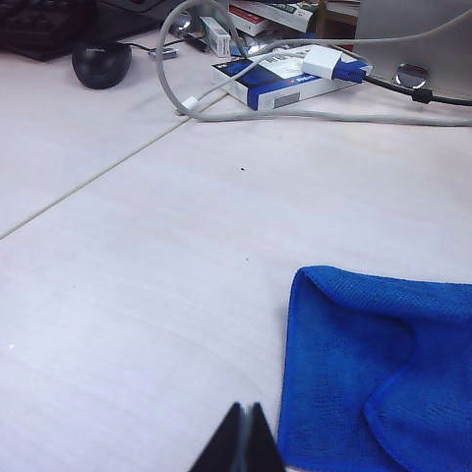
fingertips—the soft bright blue microfibre rag distance? (Unit: cm) Leave out the unit. Answer: 18
